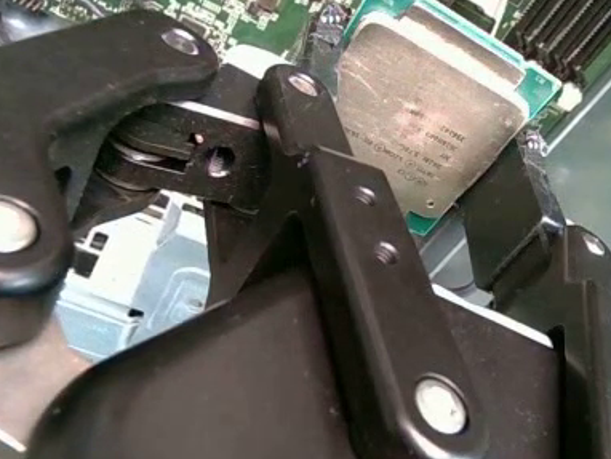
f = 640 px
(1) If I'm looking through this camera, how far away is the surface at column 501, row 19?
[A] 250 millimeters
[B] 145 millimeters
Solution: A
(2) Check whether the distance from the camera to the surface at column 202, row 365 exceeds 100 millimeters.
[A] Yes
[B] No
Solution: B
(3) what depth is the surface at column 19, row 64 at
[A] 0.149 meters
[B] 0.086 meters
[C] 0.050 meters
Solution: B
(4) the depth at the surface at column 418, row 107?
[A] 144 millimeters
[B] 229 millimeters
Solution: A
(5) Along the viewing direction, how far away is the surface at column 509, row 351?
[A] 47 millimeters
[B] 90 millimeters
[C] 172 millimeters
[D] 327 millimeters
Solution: B
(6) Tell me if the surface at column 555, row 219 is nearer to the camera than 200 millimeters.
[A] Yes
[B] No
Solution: A
